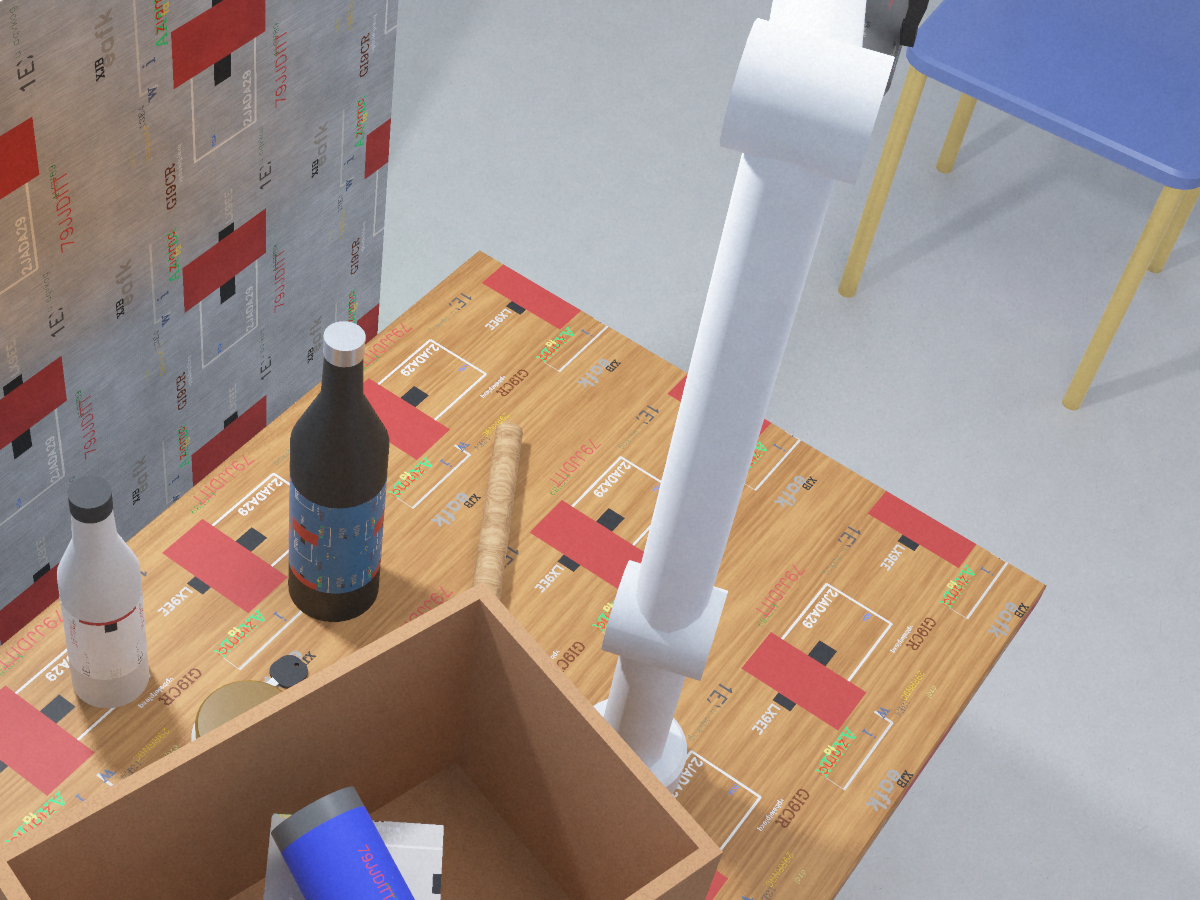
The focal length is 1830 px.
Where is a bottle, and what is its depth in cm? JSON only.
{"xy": [337, 488], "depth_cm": 139.7}
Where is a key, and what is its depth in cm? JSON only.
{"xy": [287, 672], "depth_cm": 148.4}
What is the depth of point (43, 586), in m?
1.73
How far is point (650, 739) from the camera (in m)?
1.40
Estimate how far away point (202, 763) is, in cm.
118.9
